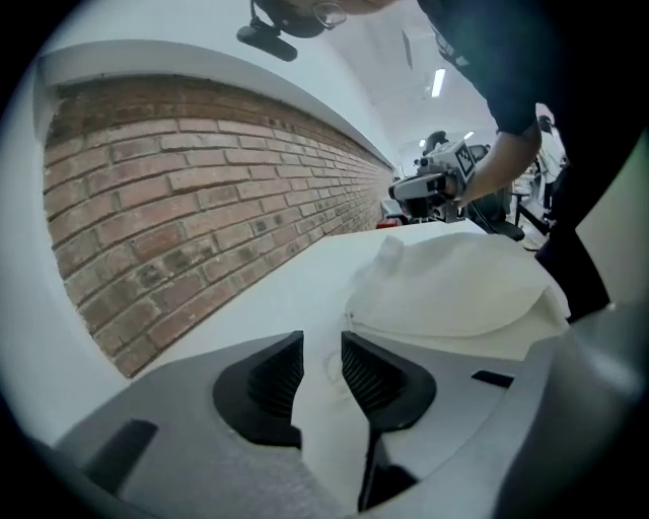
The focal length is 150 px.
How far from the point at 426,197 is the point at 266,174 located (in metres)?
0.493

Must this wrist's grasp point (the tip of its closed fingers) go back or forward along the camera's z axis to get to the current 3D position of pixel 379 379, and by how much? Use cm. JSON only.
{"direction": "back", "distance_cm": 4.9}

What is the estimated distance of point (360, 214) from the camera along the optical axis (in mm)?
1235

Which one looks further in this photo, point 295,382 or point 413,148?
point 413,148

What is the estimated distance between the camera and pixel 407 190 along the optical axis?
0.233 metres

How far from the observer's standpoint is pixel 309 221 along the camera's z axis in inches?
26.39

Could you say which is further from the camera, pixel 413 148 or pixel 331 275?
pixel 413 148

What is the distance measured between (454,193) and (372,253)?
23.1 cm

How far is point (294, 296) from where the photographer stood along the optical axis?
1.015 feet

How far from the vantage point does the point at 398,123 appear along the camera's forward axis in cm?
317.8

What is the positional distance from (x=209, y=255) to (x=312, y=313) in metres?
0.293

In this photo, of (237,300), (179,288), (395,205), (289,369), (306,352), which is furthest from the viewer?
(395,205)

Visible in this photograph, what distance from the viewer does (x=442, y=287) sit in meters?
0.186

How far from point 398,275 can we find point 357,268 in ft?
0.344

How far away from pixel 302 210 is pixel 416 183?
485 mm

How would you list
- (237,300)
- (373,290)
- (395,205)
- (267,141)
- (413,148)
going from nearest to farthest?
(373,290)
(237,300)
(267,141)
(395,205)
(413,148)

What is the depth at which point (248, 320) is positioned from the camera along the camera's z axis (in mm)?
268

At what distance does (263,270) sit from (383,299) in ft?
1.221

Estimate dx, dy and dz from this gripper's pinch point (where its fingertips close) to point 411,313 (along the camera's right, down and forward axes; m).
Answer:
(0.104, 0.018, 0.060)

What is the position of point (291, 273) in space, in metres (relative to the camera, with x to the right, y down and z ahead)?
(-0.087, 0.047, 0.433)

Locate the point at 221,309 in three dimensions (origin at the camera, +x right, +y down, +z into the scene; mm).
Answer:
(-253, 134, 335)

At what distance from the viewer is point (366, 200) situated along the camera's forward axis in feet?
4.699

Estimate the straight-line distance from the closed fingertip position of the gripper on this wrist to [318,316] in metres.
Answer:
0.128

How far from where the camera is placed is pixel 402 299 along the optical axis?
198mm

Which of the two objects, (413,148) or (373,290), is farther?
(413,148)

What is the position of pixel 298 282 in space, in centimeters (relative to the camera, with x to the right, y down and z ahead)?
(-5.7, 6.2, 36.6)

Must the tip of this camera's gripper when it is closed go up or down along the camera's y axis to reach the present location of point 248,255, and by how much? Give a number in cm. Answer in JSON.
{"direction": "up", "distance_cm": 5.6}
